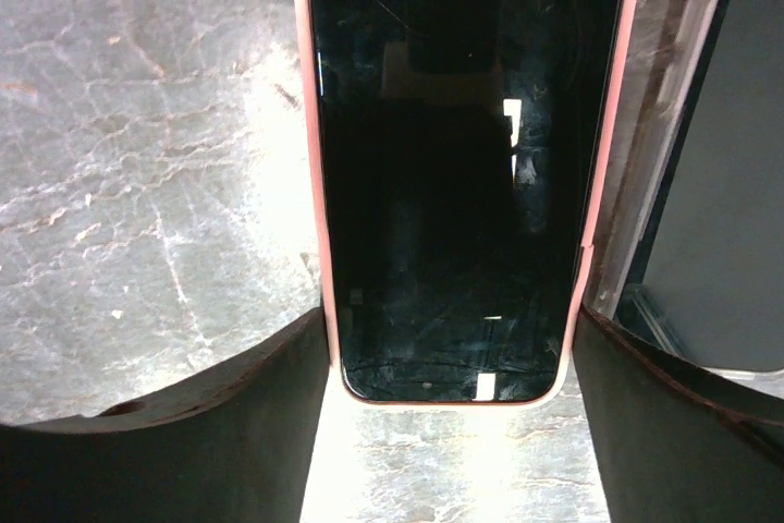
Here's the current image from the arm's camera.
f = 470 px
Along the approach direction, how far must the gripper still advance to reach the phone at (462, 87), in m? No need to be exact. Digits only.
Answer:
0.02
